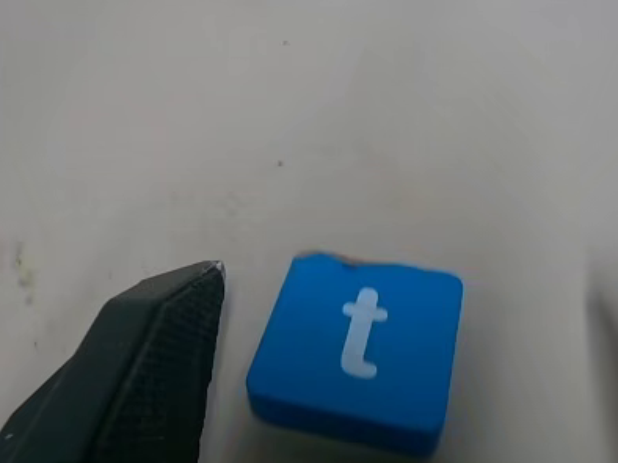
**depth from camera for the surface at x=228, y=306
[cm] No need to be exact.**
11 centimetres

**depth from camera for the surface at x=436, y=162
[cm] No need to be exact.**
13 centimetres

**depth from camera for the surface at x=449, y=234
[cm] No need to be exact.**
12 centimetres

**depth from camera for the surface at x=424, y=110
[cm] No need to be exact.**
14 centimetres

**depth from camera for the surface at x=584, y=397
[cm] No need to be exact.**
10 centimetres

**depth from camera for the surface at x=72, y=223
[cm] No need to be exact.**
13 centimetres

